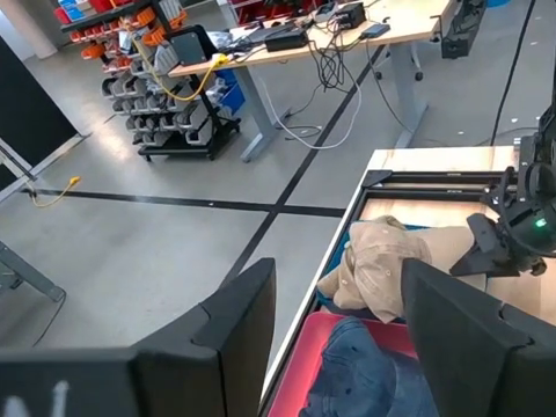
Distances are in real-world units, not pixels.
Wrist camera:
Query: What is the direct line distance between the spot at pixel (293,308) and the spot at pixel (114,43)? A rough figure will do.
Result: 2.5 m
Query: Camera-to-spot at pixel (121,239) range? A rough figure will do.
Result: 2.9 m
Query: Which object has the greater depth, the spot at pixel (95,242) or the spot at pixel (293,308)?
Result: the spot at pixel (95,242)
Query: Which is the far one, the spot at pixel (174,57) or the spot at pixel (125,104)?
Result: the spot at pixel (125,104)
Query: Quick one: the spot at pixel (114,43) or the spot at pixel (297,204), which is farther out from the camera?
Result: the spot at pixel (114,43)
